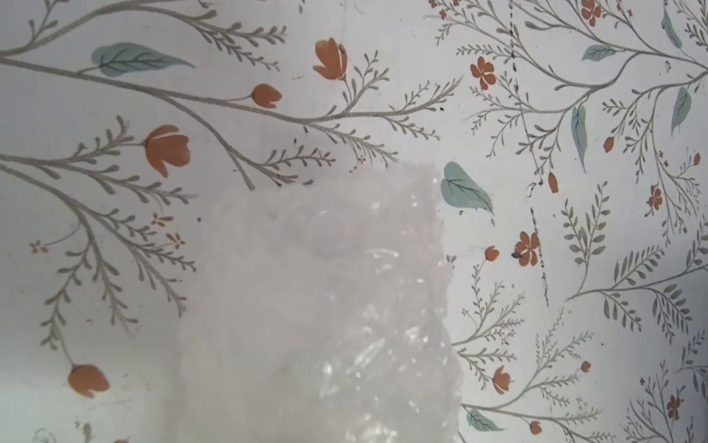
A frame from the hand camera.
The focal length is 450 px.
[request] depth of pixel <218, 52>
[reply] 15.5 centimetres
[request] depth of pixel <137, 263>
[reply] 13.7 centimetres
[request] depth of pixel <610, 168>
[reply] 24.4 centimetres
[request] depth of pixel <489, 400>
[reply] 19.6 centimetres
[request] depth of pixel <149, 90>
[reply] 14.3 centimetres
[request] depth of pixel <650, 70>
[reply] 26.5 centimetres
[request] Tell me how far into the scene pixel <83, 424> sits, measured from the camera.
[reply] 12.5 centimetres
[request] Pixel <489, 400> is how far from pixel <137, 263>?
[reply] 15.3 centimetres
